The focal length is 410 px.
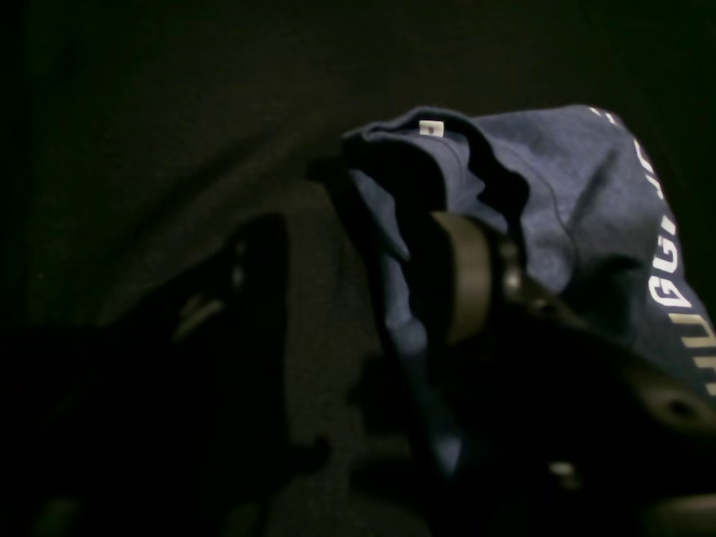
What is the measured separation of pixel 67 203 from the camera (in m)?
0.197

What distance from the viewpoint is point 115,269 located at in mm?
193

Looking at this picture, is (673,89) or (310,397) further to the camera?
(673,89)

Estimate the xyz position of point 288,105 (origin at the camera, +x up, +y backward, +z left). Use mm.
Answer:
(96, -242, 41)

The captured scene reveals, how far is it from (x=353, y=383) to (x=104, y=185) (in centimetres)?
15.6

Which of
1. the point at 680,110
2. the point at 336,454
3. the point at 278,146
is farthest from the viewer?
the point at 680,110

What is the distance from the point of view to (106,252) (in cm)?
19.4

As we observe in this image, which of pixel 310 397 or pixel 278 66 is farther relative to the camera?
pixel 278 66

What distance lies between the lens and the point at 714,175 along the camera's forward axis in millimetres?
309

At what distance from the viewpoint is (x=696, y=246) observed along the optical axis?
0.281m

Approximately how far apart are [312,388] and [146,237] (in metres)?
0.110

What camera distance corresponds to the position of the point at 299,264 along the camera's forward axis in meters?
0.210

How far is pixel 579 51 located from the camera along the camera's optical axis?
0.321 meters

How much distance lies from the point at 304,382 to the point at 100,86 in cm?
19.1

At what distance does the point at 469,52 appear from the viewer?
0.291 metres

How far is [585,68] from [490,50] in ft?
0.275

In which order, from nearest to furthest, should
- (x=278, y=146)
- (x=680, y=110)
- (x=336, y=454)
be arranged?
(x=336, y=454), (x=278, y=146), (x=680, y=110)

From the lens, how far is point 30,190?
0.195 meters

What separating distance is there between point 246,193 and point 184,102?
6.4cm

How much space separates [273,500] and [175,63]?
0.764 ft

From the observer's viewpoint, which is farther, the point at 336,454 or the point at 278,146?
the point at 278,146

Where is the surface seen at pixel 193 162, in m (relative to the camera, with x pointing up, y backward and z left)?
(0.056, -0.218, 0.087)

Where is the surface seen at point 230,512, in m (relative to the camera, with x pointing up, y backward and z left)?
(-0.093, -0.154, 0.049)
